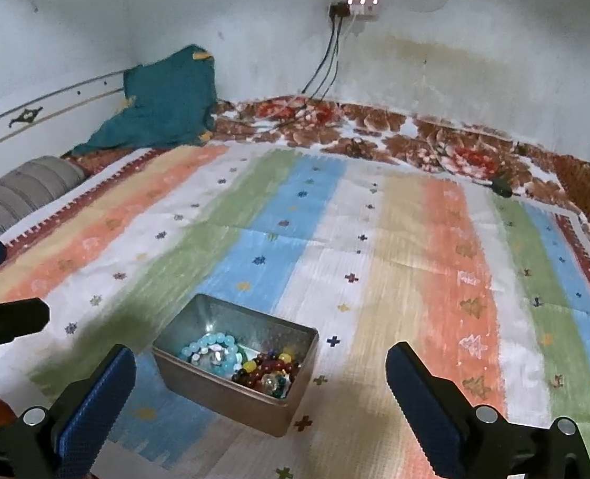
In the real scene, the point at (50, 58) and the point at (87, 399) are separated by 51.6 in, point to point.
Weighing the point at (139, 186) against the point at (119, 133) for camera distance, the nearer is the point at (139, 186).
A straight line from the point at (282, 411) to the point at (70, 228) would be 22.7 in long.
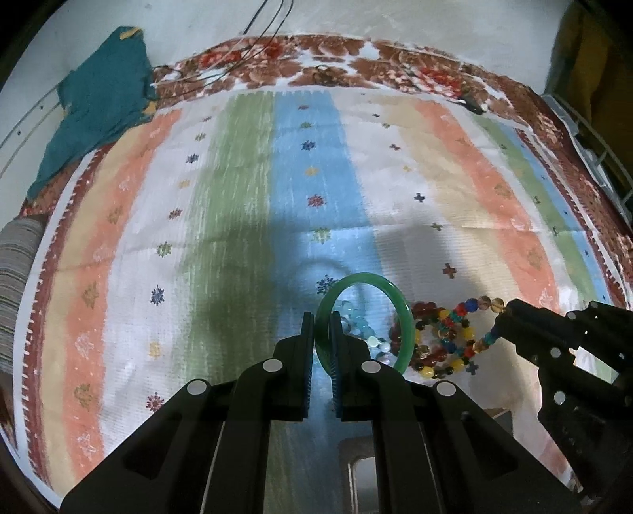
In the real scene, the point at (416, 365) and the point at (235, 95) are separated by 23.4 in, point to point.
Weighing the point at (302, 305) against the point at (235, 95) for camera distance, the nearer is the point at (302, 305).
A straight line from the point at (416, 112) to the point at (271, 145) would be 13.3 in long.
